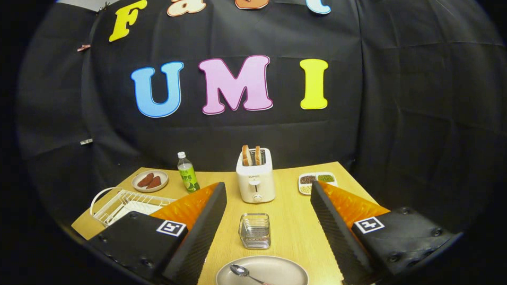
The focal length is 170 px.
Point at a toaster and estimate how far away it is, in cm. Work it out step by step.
Position in the image: (255, 175)
Edge pixels: (237, 177), (272, 174)
Span in pixels = √((272 - 237)² + (177 - 174)²) = 35 px
Physical span ≈ 11.3 cm
Depth = focal length · physical span / span in pixels = 170 · 11.3 / 35 = 54.9 cm
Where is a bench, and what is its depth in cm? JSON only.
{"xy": [296, 232], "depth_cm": 40.1}
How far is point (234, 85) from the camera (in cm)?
80.7
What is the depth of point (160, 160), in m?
0.812
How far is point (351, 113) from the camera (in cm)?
95.4
